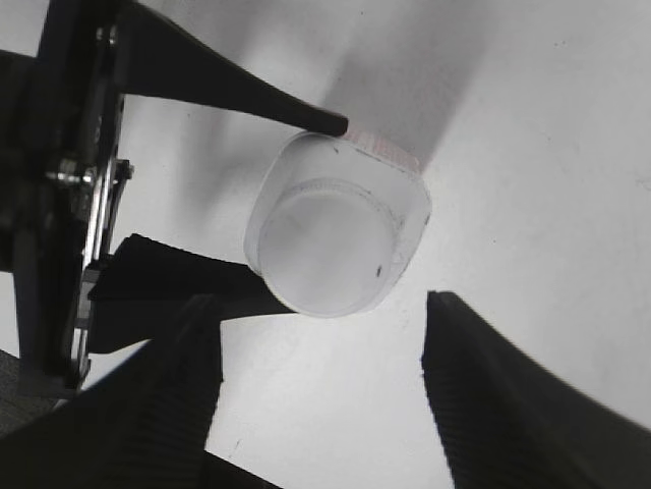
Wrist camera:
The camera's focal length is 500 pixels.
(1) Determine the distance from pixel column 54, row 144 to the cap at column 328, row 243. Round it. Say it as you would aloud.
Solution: Eight centimetres
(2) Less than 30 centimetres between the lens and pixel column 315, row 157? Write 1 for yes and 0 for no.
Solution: 1
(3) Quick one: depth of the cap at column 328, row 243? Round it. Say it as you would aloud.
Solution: Fourteen centimetres
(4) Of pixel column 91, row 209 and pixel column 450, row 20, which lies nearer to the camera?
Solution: Pixel column 91, row 209
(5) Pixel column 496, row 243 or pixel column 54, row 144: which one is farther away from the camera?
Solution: Pixel column 496, row 243
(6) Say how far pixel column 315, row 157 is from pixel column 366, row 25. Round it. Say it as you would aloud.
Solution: Eleven centimetres
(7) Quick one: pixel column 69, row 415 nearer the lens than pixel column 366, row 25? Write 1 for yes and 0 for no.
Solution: 1
